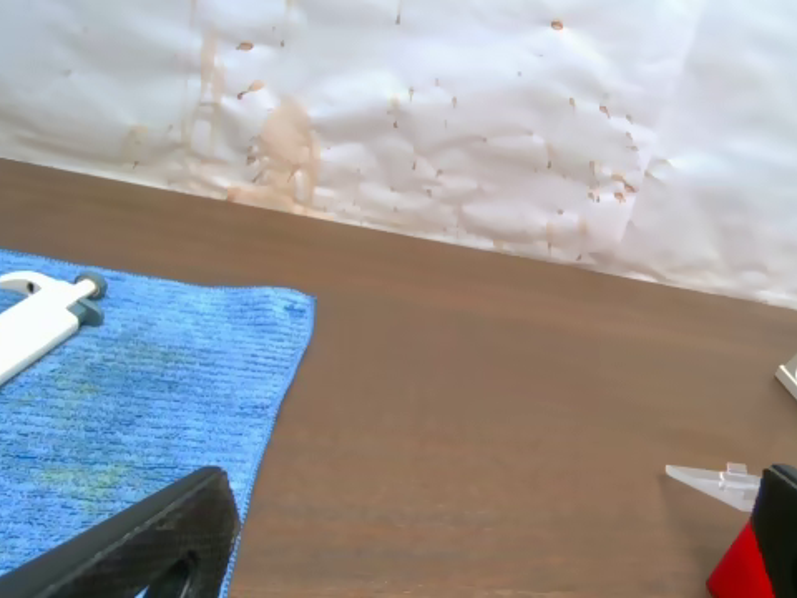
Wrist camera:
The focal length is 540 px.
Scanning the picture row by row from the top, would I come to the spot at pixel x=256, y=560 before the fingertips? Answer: No.
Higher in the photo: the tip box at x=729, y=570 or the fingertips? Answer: The fingertips are higher in the photo.
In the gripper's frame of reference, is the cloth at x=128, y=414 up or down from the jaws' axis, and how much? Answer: The gripper should go 11.7cm down.
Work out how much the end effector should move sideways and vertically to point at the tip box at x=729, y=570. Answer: Correction is 12.7cm to the right and 18.7cm down.
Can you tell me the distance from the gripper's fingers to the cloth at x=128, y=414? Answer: Around 28.7cm, I'd say.
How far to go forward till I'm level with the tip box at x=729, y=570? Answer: 13.3cm or so.
